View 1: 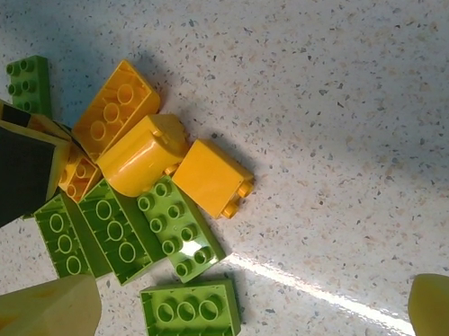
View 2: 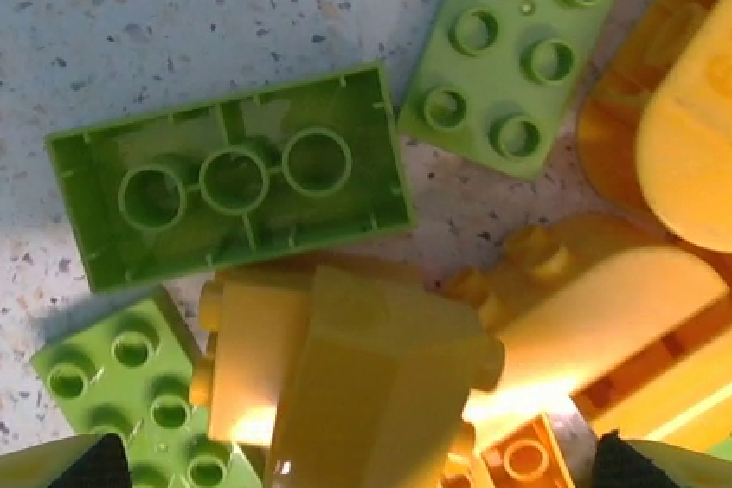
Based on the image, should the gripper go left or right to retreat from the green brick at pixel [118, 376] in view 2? right
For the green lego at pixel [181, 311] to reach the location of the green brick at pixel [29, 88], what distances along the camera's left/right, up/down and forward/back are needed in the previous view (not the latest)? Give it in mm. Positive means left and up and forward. [124, 149, 46]
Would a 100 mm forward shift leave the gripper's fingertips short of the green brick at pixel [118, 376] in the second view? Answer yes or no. No
